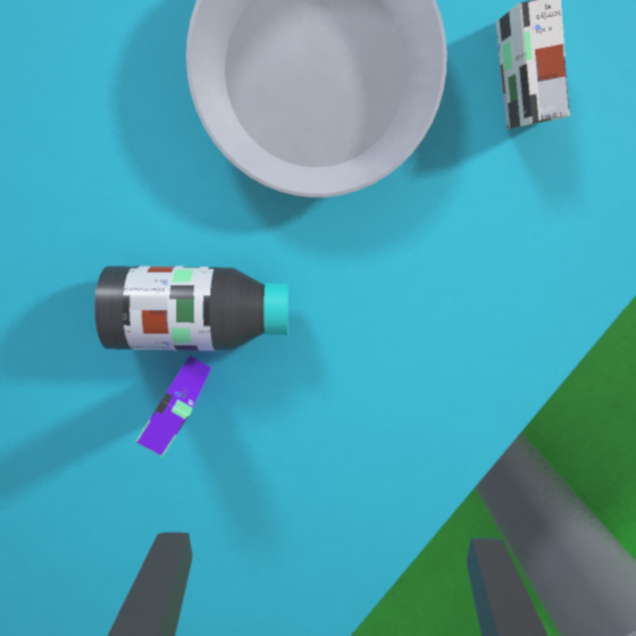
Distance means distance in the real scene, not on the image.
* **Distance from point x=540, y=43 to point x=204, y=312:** 8.8 in
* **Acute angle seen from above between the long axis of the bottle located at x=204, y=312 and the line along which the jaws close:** 1 degree
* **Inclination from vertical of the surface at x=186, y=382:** 0 degrees
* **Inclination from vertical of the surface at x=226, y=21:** 31 degrees
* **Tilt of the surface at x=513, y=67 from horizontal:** 90 degrees
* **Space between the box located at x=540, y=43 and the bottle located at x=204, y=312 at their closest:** 6.2 in
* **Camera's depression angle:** 76 degrees
